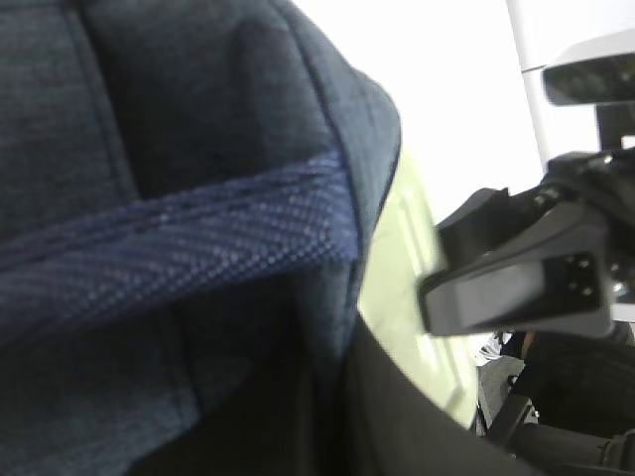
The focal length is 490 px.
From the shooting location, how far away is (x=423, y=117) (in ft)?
1.673

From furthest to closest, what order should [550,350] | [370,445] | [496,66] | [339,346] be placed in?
[550,350] > [496,66] > [339,346] > [370,445]

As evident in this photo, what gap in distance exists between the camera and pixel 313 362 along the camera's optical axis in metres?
0.088

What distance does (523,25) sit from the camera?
68.5 cm

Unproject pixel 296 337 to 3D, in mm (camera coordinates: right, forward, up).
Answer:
(-4, 96, -23)

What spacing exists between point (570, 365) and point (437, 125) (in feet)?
2.519

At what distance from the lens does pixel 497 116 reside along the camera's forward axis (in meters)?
0.631

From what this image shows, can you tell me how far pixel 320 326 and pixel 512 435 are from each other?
0.538 meters

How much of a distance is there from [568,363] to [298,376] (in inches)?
44.56

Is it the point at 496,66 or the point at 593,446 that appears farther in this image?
the point at 496,66

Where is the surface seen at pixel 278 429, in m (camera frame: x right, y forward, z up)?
(-0.005, 0.066, -0.028)

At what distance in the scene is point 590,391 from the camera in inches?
39.72

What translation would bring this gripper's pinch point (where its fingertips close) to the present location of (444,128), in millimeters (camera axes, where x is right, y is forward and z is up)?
(137, 416, 134)

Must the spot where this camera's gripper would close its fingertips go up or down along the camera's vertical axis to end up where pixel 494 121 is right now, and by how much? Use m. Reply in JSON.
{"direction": "up", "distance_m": 0.159}

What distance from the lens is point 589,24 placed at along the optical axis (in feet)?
2.069

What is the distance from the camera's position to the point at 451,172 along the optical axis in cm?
54.1

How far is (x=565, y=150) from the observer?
714mm

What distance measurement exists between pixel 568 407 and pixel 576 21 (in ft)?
2.641

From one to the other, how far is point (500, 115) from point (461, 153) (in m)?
0.122

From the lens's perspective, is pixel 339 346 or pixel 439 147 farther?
pixel 439 147

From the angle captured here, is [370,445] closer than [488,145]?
Yes

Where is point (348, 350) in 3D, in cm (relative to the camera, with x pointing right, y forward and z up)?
(0.6, 9.2, -2.4)

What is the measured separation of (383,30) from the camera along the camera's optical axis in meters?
0.472

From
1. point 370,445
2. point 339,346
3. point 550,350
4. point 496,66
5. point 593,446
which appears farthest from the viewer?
point 550,350

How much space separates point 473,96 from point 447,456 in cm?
58.5

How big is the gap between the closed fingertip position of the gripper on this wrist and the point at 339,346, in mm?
29

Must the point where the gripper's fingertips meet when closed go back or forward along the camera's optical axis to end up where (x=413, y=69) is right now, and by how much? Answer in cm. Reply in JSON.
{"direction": "forward", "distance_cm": 38.3}
